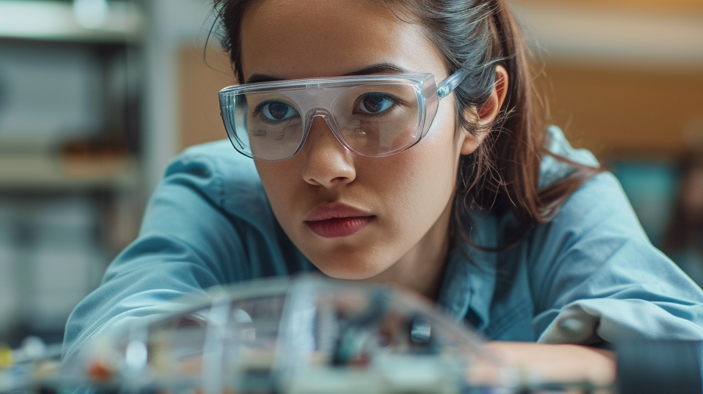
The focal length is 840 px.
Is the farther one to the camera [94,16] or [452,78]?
[94,16]

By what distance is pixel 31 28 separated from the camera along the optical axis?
7.71 feet

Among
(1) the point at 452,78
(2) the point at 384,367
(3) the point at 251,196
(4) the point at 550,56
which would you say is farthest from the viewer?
(4) the point at 550,56

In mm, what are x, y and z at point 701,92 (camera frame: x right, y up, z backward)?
(1325, 396, -3282)

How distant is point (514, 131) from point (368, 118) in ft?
1.08

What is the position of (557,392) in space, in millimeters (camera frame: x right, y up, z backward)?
(112, -106, -460)

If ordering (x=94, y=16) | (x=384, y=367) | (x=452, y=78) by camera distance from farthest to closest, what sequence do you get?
(x=94, y=16)
(x=452, y=78)
(x=384, y=367)

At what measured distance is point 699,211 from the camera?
3.10 metres

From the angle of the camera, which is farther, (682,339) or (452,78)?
(452,78)

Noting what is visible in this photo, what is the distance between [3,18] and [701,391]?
7.45 feet

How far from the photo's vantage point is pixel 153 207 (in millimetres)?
977

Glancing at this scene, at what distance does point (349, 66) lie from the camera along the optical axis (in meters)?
0.74

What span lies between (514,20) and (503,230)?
0.25 metres

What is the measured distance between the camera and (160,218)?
930 millimetres

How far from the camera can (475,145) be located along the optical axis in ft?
3.07

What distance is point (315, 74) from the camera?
2.45 feet

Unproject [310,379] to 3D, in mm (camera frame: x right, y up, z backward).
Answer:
(-21, -94, -433)

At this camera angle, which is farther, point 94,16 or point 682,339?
point 94,16

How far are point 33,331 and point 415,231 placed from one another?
1815 mm

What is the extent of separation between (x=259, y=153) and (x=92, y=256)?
1954 millimetres

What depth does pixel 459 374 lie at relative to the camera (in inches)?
17.5

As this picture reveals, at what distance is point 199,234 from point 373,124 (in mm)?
285

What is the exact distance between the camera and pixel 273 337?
46 centimetres
